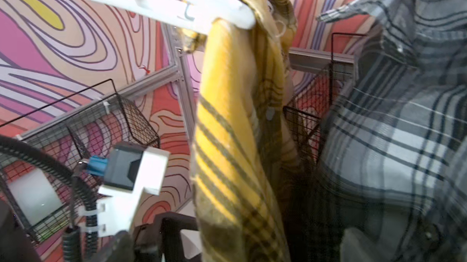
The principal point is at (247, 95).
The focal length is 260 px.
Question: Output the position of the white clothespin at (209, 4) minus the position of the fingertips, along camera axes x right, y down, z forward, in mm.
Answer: (-20, -94, 38)

